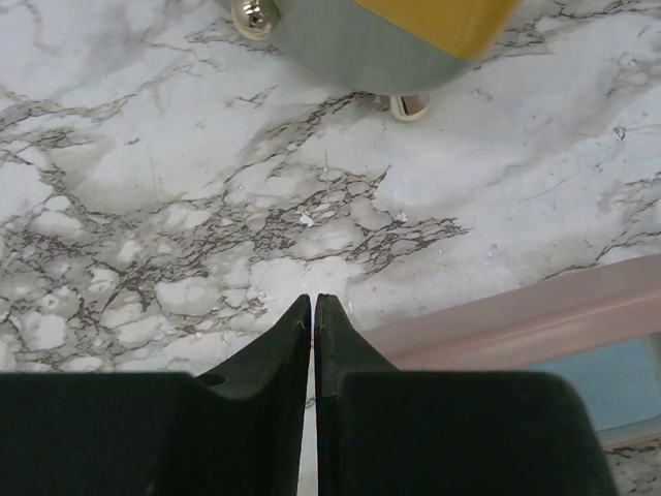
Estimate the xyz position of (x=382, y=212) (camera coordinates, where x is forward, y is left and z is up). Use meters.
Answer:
(0.235, -0.028, 0.024)

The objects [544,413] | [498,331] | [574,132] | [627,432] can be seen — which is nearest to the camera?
[544,413]

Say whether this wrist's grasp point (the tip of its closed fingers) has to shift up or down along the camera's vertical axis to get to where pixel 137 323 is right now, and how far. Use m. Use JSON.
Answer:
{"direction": "down", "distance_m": 0.024}

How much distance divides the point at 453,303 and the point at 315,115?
0.456 feet

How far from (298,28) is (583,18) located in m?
0.17

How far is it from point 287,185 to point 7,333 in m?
0.20

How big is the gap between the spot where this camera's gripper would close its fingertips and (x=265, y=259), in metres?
0.10

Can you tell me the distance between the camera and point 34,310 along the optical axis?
0.25 metres

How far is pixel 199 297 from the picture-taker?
0.24m

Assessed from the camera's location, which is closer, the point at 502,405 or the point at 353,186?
the point at 502,405

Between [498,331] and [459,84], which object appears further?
[459,84]

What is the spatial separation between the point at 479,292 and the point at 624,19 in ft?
0.61

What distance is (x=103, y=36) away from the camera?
277mm

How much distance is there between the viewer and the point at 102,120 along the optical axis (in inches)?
10.48

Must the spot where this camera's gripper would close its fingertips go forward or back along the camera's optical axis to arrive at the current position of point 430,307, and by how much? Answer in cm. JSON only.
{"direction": "forward", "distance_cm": 7.4}

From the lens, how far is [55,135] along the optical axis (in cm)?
26.8

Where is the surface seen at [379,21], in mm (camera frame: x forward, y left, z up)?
(157, -18, 90)

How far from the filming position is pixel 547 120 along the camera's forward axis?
233 millimetres

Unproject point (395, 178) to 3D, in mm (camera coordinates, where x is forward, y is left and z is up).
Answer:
(237, -36, 44)

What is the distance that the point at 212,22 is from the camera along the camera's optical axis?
26.9 cm

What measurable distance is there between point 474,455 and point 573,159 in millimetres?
244

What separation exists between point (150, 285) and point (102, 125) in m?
0.11

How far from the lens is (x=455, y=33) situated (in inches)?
5.33

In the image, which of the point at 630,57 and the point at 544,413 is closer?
the point at 544,413

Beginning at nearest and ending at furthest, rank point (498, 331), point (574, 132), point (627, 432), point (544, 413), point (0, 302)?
point (544, 413) < point (498, 331) < point (627, 432) < point (574, 132) < point (0, 302)

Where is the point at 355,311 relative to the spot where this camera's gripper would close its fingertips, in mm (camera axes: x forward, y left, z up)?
(78, -19, -14)

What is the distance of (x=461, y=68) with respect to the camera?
0.15 meters
